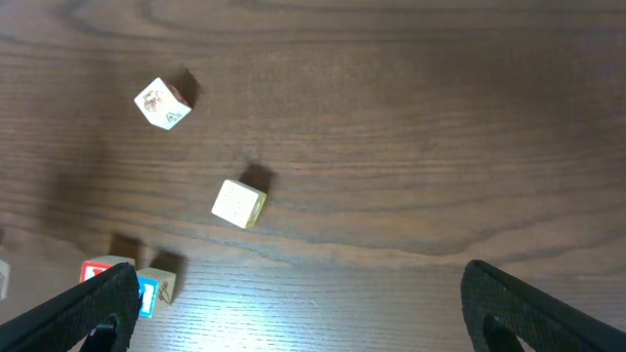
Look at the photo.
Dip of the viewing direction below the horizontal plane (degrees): 82
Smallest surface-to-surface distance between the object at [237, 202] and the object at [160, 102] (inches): 3.0
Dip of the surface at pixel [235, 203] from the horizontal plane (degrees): 1
